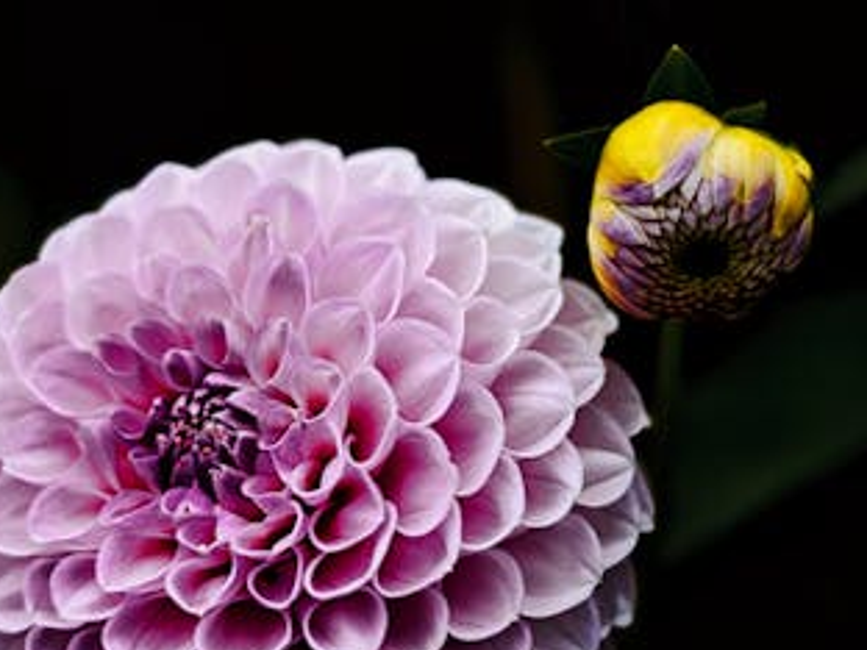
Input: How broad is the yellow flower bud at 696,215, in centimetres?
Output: Probably around 2.8 cm.
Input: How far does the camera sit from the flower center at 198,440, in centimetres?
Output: The flower center at 198,440 sits about 34.1 cm away.
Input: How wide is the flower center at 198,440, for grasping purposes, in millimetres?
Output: I'd put it at 16 mm.
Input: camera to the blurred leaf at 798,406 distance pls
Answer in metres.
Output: Estimated at 0.393 m.
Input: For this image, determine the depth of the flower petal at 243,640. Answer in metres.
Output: It's roughly 0.333 m from the lens.
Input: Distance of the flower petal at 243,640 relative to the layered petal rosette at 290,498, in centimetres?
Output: About 2.1 cm.
